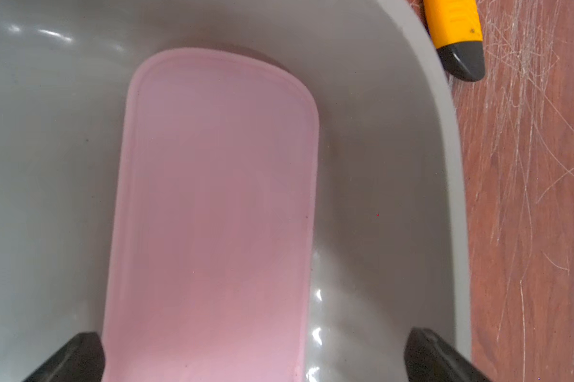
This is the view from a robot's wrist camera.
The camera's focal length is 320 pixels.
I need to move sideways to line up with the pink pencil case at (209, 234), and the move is 2.0 centimeters left.
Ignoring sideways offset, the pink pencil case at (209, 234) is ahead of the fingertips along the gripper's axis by 3.7 centimeters.
